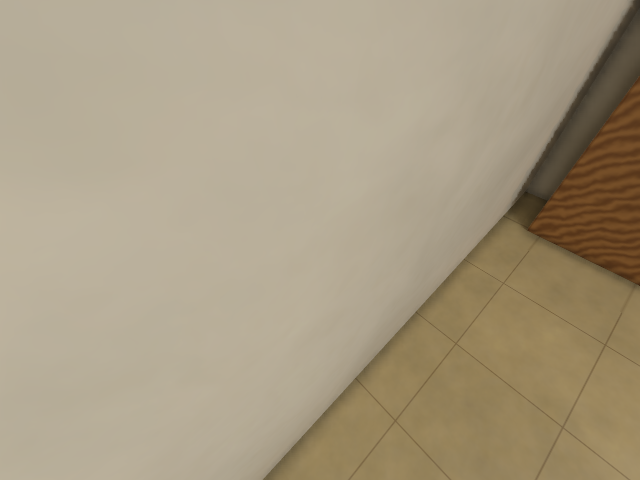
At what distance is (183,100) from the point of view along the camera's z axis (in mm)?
125

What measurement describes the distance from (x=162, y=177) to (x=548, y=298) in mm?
1180

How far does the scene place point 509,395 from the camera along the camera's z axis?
0.775 m

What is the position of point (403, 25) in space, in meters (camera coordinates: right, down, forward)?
(0.058, -0.148, 0.192)

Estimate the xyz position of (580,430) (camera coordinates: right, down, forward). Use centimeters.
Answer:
(66.8, 48.8, 71.2)

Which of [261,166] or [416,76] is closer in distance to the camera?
[261,166]

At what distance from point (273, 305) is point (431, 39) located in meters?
0.269

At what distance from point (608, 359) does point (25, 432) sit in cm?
121.5

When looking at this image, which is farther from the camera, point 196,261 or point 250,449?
point 250,449

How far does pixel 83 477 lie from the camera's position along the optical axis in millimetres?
221

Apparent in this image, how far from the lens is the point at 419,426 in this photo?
2.472 feet

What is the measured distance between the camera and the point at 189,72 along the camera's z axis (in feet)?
0.398

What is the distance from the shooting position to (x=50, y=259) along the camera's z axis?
0.406ft

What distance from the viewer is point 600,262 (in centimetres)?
96.8

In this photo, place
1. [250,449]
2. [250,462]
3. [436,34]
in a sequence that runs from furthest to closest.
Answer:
[250,462]
[250,449]
[436,34]

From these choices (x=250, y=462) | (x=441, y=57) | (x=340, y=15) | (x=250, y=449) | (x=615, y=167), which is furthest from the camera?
(x=615, y=167)

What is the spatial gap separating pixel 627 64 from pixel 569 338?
2.695 feet

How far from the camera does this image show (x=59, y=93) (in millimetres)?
98

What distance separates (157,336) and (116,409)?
0.229 ft

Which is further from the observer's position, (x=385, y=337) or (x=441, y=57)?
(x=385, y=337)

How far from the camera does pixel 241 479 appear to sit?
56.9cm

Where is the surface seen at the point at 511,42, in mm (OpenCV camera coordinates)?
(222, -229, 323)

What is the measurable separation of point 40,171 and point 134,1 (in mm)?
71
